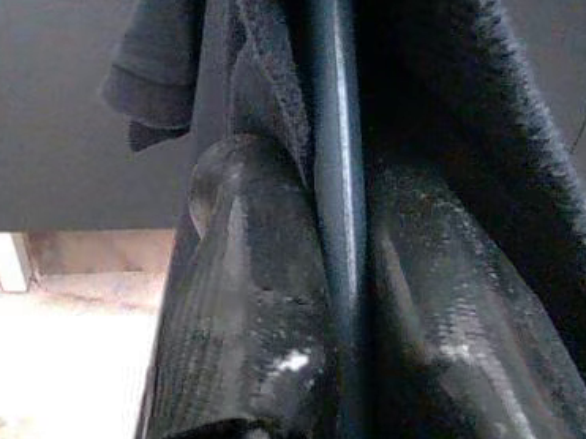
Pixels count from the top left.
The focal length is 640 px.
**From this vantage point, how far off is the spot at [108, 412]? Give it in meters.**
about 0.844 m

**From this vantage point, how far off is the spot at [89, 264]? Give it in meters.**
about 1.026 m

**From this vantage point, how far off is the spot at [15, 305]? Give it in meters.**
about 0.955 m

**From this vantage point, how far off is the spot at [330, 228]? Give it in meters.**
about 0.070 m

